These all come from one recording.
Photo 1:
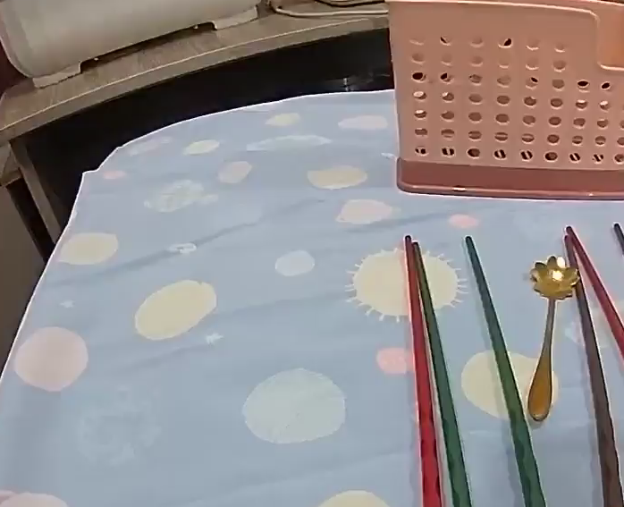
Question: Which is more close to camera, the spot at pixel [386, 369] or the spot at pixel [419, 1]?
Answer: spot at pixel [386, 369]

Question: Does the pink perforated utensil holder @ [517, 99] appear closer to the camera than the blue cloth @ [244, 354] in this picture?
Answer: No.

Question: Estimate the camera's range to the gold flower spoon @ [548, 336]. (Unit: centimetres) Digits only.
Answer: 26.8

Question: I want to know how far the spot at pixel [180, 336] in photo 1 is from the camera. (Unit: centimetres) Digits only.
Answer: 30.4

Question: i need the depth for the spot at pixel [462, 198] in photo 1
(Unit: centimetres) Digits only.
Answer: 39.6

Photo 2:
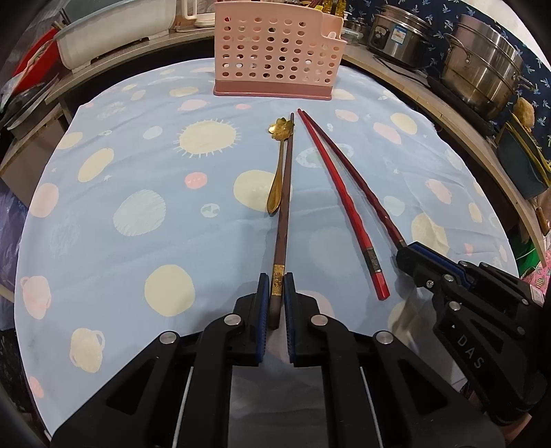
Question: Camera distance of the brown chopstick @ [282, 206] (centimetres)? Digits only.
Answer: 16.1

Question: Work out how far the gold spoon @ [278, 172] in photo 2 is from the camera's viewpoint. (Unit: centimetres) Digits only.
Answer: 18.2

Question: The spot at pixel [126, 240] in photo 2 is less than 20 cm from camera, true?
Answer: Yes.

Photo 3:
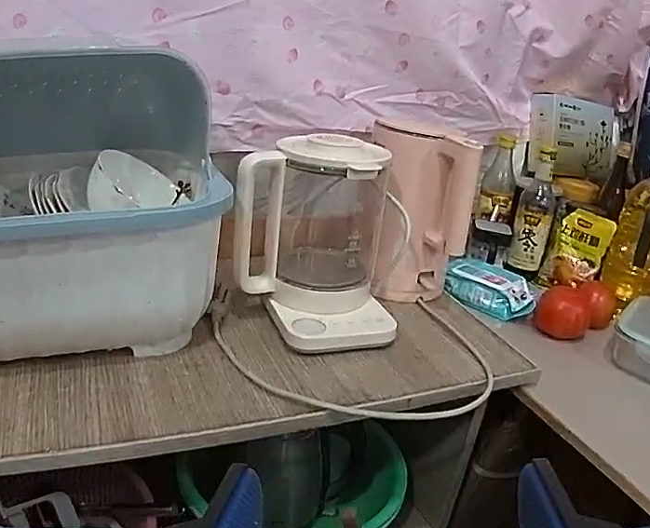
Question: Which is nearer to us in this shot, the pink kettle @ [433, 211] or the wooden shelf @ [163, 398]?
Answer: wooden shelf

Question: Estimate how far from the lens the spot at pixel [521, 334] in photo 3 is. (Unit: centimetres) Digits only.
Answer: 80.8

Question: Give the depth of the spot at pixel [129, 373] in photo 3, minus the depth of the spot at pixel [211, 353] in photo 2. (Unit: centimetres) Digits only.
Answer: 51.5

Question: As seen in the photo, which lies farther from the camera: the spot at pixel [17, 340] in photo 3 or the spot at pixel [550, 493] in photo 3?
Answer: spot at pixel [17, 340] in photo 3

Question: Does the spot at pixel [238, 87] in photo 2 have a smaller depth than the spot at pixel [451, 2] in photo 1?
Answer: Yes.

